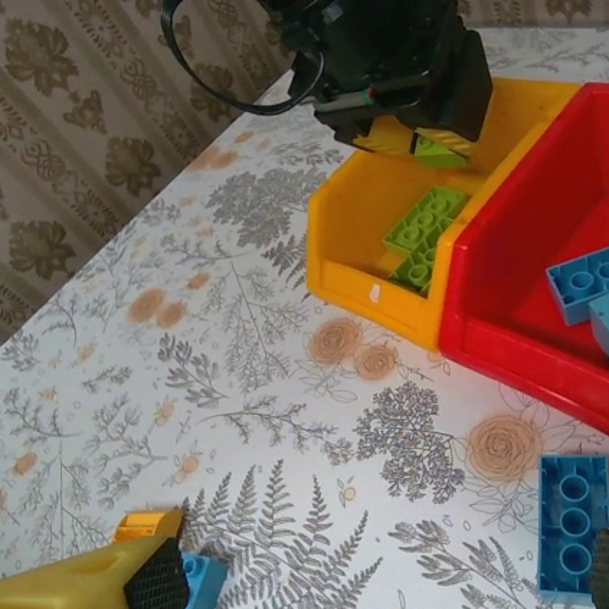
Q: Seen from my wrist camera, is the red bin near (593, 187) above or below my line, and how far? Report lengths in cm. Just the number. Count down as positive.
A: -1.0
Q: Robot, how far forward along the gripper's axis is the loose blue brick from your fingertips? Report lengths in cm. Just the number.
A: 12.7
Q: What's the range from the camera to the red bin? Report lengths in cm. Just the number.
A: 36.4
